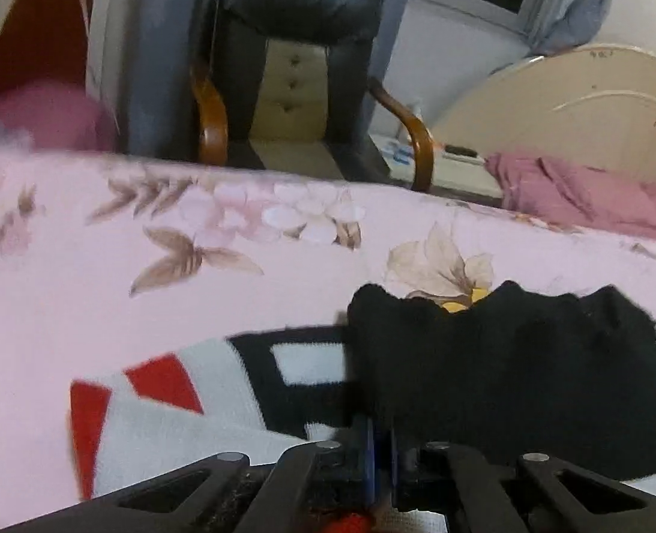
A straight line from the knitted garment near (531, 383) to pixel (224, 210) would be 7.0in long.
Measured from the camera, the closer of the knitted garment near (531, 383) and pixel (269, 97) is the knitted garment near (531, 383).
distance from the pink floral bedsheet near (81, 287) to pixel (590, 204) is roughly 68.0in
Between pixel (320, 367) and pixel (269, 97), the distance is 42.3in.
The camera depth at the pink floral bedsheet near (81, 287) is 7.1in.
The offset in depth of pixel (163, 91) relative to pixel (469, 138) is -15.6in.
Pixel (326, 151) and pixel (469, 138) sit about 27.1in from each other.
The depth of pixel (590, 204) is 58.8in.
